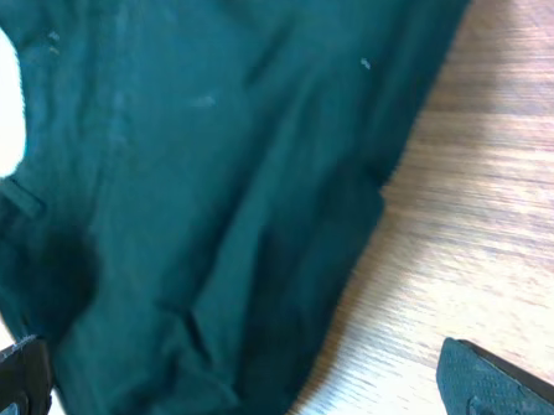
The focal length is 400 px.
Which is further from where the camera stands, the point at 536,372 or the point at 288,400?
the point at 288,400

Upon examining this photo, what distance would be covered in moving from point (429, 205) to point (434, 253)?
0.019 m

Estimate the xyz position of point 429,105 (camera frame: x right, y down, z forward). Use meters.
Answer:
(0.062, -0.042, 0.169)

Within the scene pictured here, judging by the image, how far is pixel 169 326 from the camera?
219mm

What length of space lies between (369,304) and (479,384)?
93 mm

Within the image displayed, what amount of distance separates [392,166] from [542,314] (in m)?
0.078

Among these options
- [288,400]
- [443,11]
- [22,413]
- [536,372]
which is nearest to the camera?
[22,413]

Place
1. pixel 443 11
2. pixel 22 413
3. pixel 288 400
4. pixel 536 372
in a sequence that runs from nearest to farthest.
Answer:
1. pixel 22 413
2. pixel 536 372
3. pixel 443 11
4. pixel 288 400

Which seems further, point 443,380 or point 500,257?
point 500,257

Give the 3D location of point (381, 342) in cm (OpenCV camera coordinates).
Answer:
(4.3, 5.7, 17.0)

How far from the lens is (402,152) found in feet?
0.577

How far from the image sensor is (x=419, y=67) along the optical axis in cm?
17.6

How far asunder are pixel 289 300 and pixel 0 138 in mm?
351

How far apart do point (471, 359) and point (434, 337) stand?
0.081 metres

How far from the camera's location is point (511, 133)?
15.3cm

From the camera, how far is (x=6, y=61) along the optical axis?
15.09 inches

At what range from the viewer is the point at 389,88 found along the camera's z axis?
0.590 feet

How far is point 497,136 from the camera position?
6.10 inches

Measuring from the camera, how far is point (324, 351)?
183 mm

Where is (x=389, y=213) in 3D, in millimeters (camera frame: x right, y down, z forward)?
(48, 3, 174)

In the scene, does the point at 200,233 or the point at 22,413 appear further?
the point at 200,233

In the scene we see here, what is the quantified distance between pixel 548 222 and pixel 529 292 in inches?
1.01

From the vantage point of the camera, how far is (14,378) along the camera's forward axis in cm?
7.6
